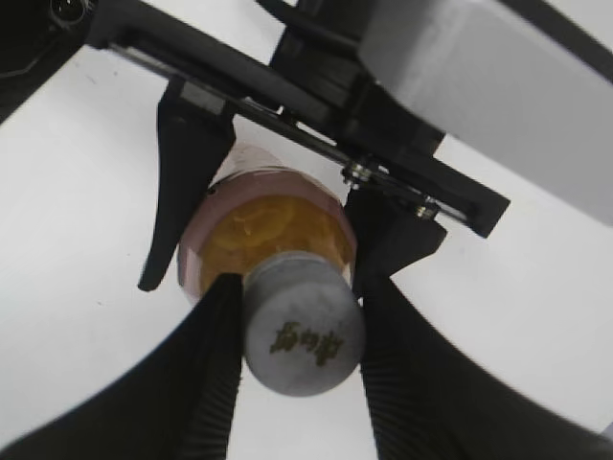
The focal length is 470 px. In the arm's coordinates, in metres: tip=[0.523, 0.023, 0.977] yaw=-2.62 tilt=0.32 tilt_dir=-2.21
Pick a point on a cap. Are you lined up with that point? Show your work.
Cap: at (304, 335)
Going straight down, the gripper lands at: (304, 311)
Error right in the picture ≈ -0.005 m
Error up in the picture ≈ 0.002 m
Picture right, in the arm's axes = (cos(yaw), sin(yaw)) = (cos(-2.62), sin(-2.62)) = (-0.867, -0.498)
Picture up, in the arm's axes = (-sin(yaw), cos(yaw)) = (0.498, -0.867)
Move = error right × picture right + error up × picture up = -0.005 × (-0.867, -0.498) + 0.002 × (0.498, -0.867) = (0.005, 0.001) m
New position = tip + move = (0.523, 0.023) + (0.005, 0.001) = (0.528, 0.024) m
Length of the move = √(0.005² + 0.001²) = 0.005 m
Lined up (within 0.02 m)? 0.005 < 0.02, so yes
